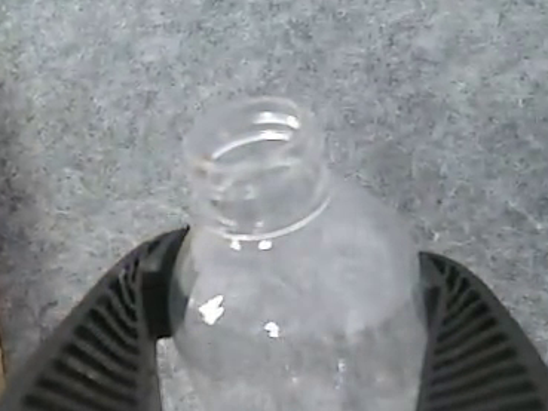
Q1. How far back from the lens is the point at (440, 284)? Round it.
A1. Around 12cm

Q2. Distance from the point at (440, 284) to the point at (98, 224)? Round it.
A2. Around 17cm

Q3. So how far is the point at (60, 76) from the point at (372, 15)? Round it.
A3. Around 13cm

